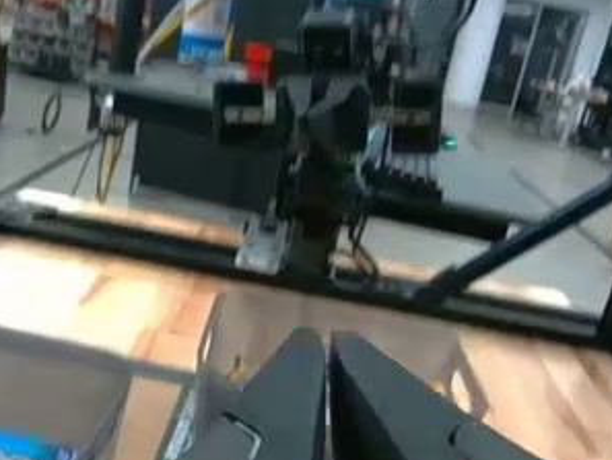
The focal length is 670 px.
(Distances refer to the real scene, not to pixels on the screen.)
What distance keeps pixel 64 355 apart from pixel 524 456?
480mm

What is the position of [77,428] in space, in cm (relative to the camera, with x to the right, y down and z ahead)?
(-15.0, 12.9, 42.4)

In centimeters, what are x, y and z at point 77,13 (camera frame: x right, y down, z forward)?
(-140.4, -132.3, 401.3)

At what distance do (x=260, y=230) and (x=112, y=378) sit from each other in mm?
336

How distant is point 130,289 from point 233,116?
21.8 cm

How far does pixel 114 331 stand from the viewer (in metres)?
0.59

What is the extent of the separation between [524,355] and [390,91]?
366mm

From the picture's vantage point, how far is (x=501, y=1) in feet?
13.26

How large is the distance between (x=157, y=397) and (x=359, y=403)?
454 millimetres

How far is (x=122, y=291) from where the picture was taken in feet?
2.17

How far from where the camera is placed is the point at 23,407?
0.43 metres

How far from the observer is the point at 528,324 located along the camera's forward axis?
0.79 m

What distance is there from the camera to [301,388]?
0.08 meters

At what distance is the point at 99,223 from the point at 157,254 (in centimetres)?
9.1

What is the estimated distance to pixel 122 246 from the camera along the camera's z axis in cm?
74.8

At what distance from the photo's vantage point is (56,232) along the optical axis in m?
0.75

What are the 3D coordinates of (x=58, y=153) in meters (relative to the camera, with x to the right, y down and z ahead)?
(-1.371, -0.421, 3.617)

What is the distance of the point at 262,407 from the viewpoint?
0.08 meters
